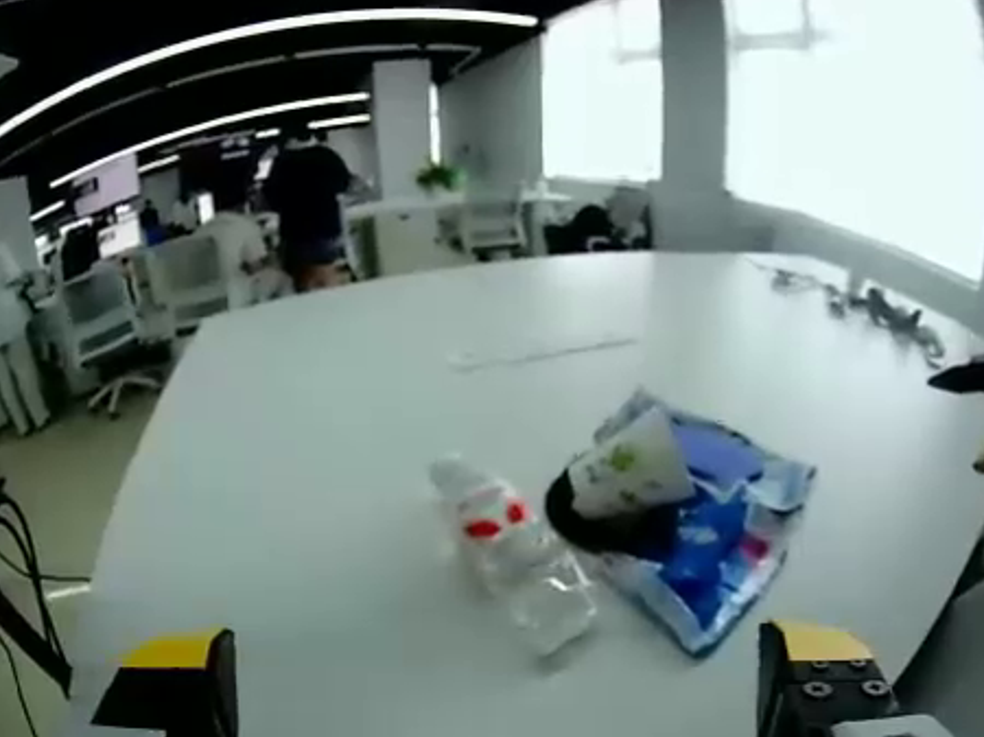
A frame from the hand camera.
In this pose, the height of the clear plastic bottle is 2 in.
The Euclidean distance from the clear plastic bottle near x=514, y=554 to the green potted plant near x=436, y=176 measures 147 in.
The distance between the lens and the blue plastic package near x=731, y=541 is 12 in.
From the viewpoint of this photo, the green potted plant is 130 in away.
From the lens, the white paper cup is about 12 in away.
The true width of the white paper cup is 2 in.
